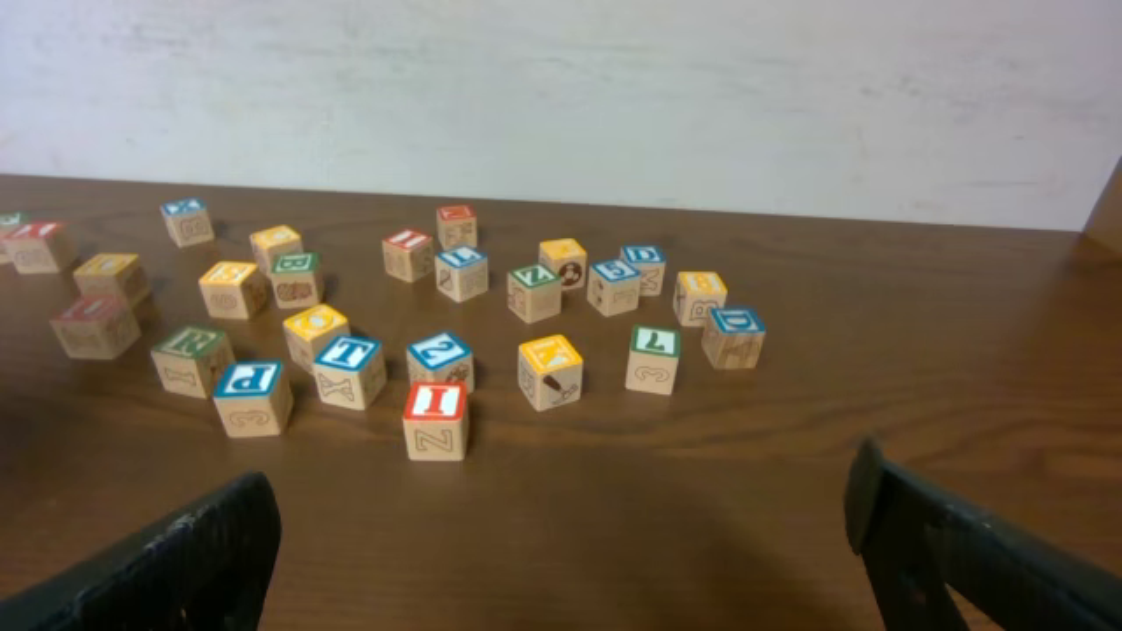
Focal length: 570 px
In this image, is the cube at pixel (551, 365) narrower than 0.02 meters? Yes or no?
no
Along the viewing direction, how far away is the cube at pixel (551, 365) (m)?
It's roughly 0.329 meters from the lens.
